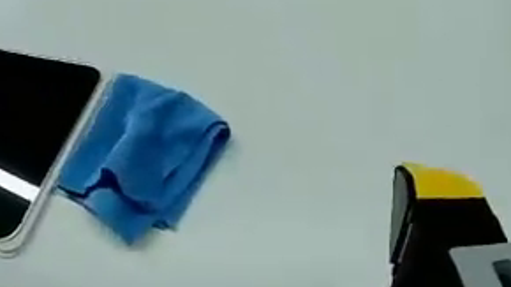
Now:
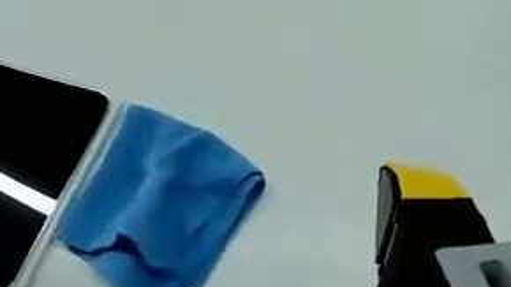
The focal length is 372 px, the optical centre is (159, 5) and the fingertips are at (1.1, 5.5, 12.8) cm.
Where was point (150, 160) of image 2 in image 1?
[131, 114]
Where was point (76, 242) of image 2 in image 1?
[71, 186]
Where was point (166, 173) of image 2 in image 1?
[145, 125]
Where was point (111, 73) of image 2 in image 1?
[103, 51]
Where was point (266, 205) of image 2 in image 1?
[232, 151]
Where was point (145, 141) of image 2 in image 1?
[128, 102]
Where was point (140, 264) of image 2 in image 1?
[121, 197]
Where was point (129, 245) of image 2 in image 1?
[112, 180]
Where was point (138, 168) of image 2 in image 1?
[121, 122]
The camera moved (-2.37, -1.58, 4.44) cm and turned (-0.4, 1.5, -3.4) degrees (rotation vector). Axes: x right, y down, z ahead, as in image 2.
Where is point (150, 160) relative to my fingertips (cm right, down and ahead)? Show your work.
Match in image 1: (131, 114)
Lens distortion: too large to triangulate
Depth ≈ 20.0 cm
Right of the camera ≈ -0.5 cm
Down from the camera ≈ 8.9 cm
Offset = (right, down, depth) − fingertips = (-0.5, 8.9, 20.0) − (1.1, 5.5, 12.8) = (-1.6, 3.4, 7.2) cm
Between the fingers? no
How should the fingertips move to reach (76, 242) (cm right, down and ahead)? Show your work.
Match in image 1: (71, 186)
Lens distortion: too large to triangulate
Depth ≈ 16.6 cm
Right of the camera ≈ -4.4 cm
Down from the camera ≈ 12.6 cm
Offset = (right, down, depth) − fingertips = (-4.4, 12.6, 16.6) − (1.1, 5.5, 12.8) = (-5.5, 7.1, 3.8) cm
Between the fingers? no
